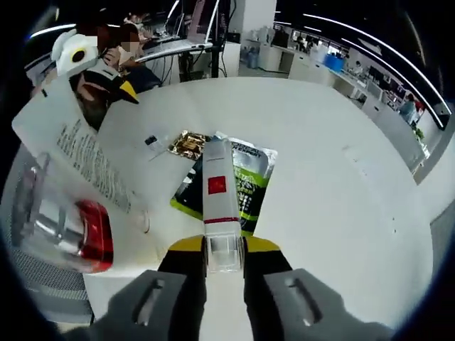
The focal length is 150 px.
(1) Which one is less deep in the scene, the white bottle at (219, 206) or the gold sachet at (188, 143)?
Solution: The nearer one is the white bottle.
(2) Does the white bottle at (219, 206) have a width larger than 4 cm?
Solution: no
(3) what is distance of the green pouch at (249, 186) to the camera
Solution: Estimated at 20.9 cm.
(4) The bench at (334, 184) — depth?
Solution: 22.3 cm or so.
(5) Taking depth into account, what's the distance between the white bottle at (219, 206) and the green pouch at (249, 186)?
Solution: About 10.6 cm.
